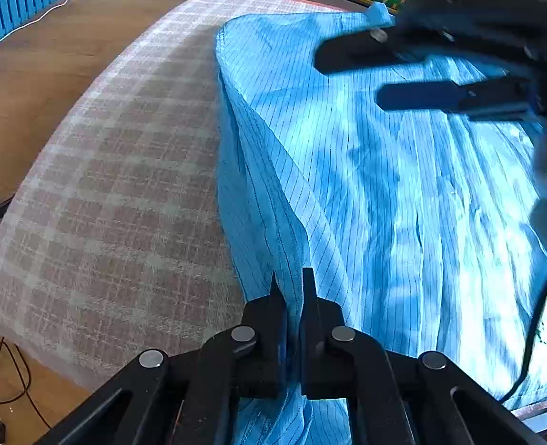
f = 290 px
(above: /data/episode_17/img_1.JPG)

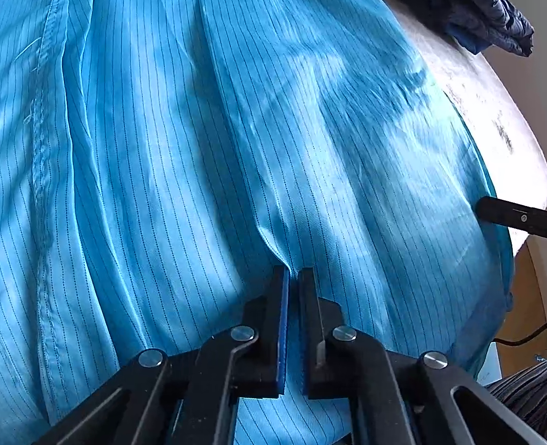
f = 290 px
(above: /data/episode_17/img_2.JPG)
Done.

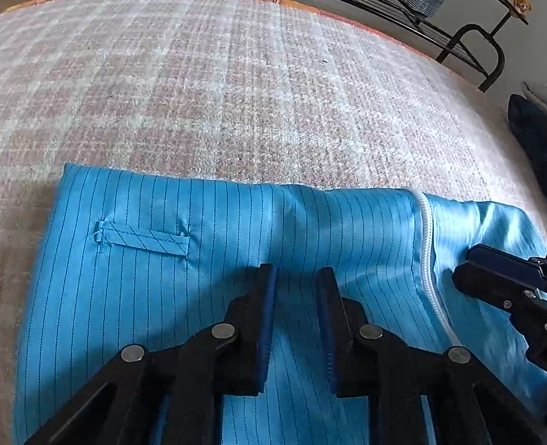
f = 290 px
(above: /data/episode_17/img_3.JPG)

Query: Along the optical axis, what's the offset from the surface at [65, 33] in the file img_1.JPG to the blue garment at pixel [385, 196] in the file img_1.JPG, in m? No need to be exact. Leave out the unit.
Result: -0.55
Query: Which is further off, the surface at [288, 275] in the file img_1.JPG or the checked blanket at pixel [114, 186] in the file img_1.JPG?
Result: checked blanket at pixel [114, 186] in the file img_1.JPG
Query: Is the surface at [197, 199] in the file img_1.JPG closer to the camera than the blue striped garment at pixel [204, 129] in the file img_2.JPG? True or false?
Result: false
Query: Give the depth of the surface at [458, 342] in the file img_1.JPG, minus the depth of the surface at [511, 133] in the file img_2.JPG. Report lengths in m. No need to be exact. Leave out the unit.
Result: -0.15
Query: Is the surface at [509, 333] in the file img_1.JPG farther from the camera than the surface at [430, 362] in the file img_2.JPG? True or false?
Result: true
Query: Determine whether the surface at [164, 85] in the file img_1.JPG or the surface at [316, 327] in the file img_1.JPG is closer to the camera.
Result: surface at [316, 327] in the file img_1.JPG
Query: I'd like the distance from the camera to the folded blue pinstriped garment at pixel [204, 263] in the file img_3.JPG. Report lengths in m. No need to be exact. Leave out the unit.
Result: 0.12
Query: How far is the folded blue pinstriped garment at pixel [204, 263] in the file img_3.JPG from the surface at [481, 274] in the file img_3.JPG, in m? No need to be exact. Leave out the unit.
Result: 0.15
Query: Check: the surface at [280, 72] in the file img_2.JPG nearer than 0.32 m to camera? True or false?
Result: true
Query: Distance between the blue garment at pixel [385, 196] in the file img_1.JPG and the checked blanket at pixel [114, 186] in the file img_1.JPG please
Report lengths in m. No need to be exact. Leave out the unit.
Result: 0.22
